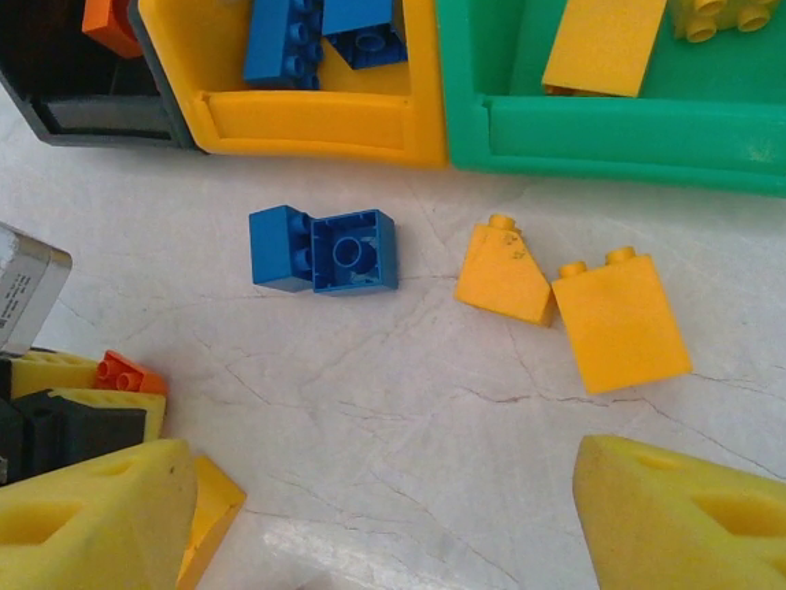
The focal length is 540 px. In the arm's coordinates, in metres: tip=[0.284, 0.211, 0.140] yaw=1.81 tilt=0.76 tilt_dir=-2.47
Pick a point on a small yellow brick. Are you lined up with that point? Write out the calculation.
Small yellow brick: at (504, 271)
Going straight down, the gripper lands at: (505, 419)
Error right in the picture: about 0.008 m
Error up in the picture: about 0.051 m
Picture right, in the arm's axes = (cos(yaw), sin(yaw)) = (cos(1.81), sin(1.81)) = (-0.237, 0.972)
Picture up, in the arm's axes = (-sin(yaw), cos(yaw)) = (-0.972, -0.237)
Move = error right * picture right + error up * picture up = 0.008 * (-0.237, 0.972) + 0.051 * (-0.972, -0.237) = (-0.051, -0.004) m
Goal = tip + move = (0.284, 0.211) + (-0.051, -0.004) = (0.233, 0.207) m
Length of the move = sqrt((-0.051)^2 + (-0.004)^2) = 0.051 m
Lined up (within 0.02 m)? 0.051 >= 0.02, so no
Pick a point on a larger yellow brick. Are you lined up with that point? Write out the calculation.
Larger yellow brick: at (620, 323)
Going straight down, the gripper lands at: (505, 419)
Error right in the picture: about 0.044 m
Error up in the picture: about 0.032 m
Picture right, in the arm's axes = (cos(yaw), sin(yaw)) = (cos(1.81), sin(1.81)) = (-0.237, 0.972)
Picture up, in the arm's axes = (-sin(yaw), cos(yaw)) = (-0.972, -0.237)
Move = error right * picture right + error up * picture up = 0.044 * (-0.237, 0.972) + 0.032 * (-0.972, -0.237) = (-0.042, 0.035) m
Goal = tip + move = (0.284, 0.211) + (-0.042, 0.035) = (0.242, 0.246) m
Length of the move = sqrt((-0.042)^2 + 0.035^2) = 0.055 m
Lined up (within 0.02 m)? 0.055 >= 0.02, so no
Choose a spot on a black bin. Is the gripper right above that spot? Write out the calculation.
Black bin: at (52, 118)
Going straight down, the gripper lands at: (505, 419)
Error right in the picture: about -0.225 m
Error up in the picture: about 0.156 m
Picture right, in the arm's axes = (cos(yaw), sin(yaw)) = (cos(1.81), sin(1.81)) = (-0.237, 0.972)
Picture up, in the arm's axes = (-sin(yaw), cos(yaw)) = (-0.972, -0.237)
Move = error right * picture right + error up * picture up = -0.225 * (-0.237, 0.972) + 0.156 * (-0.972, -0.237) = (-0.098, -0.256) m
Goal = tip + move = (0.284, 0.211) + (-0.098, -0.256) = (0.186, -0.045) m
Length of the move = sqrt((-0.098)^2 + (-0.256)^2) = 0.274 m
Lined up (within 0.02 m)? 0.274 >= 0.02, so no
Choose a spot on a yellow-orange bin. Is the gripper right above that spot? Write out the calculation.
Yellow-orange bin: at (312, 125)
Going straight down, the gripper lands at: (505, 419)
Error right in the picture: about -0.061 m
Error up in the picture: about 0.116 m
Picture right, in the arm's axes = (cos(yaw), sin(yaw)) = (cos(1.81), sin(1.81)) = (-0.237, 0.972)
Picture up, in the arm's axes = (-sin(yaw), cos(yaw)) = (-0.972, -0.237)
Move = error right * picture right + error up * picture up = -0.061 * (-0.237, 0.972) + 0.116 * (-0.972, -0.237) = (-0.098, -0.087) m
Goal = tip + move = (0.284, 0.211) + (-0.098, -0.087) = (0.186, 0.124) m
Length of the move = sqrt((-0.098)^2 + (-0.087)^2) = 0.131 m
Lined up (within 0.02 m)? 0.131 >= 0.02, so no
